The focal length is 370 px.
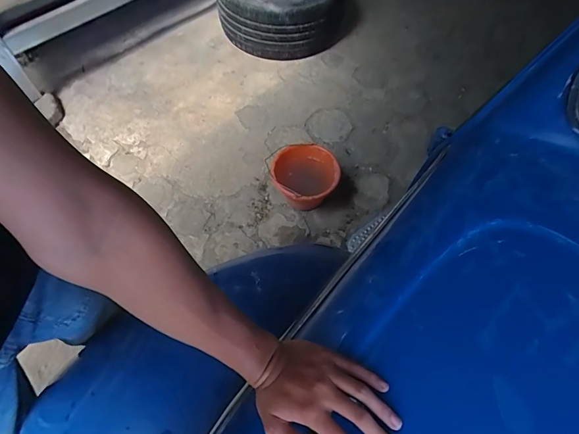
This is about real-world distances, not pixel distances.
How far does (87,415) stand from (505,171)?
666 mm

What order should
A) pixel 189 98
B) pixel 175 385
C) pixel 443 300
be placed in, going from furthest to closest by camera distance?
pixel 189 98 → pixel 175 385 → pixel 443 300

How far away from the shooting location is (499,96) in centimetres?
52.7

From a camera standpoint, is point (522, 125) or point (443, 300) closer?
point (443, 300)

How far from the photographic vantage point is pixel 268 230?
1.38 meters

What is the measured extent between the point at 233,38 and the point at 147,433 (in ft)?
5.65

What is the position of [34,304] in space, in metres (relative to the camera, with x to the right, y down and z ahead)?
(-0.337, 0.115, 0.495)

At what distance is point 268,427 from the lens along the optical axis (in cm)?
37.9

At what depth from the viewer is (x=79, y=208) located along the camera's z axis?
9.33 inches

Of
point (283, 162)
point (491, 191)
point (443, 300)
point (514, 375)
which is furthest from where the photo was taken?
point (283, 162)

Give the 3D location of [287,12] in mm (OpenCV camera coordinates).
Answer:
(-10, -858, 1574)

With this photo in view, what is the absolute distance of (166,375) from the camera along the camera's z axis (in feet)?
1.77

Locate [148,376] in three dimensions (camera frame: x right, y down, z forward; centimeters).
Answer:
(-20.5, 23.2, 54.5)

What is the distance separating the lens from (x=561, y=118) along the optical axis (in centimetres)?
46.6

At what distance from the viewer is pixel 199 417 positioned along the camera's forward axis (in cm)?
50.9

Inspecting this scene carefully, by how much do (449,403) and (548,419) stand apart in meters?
0.09

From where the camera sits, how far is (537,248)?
418mm

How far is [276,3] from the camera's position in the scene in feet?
5.32

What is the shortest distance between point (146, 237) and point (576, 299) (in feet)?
1.38

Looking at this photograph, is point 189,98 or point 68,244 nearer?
point 68,244

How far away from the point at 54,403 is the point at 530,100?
819mm

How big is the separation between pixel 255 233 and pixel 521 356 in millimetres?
1064

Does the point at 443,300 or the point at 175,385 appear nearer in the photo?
the point at 443,300
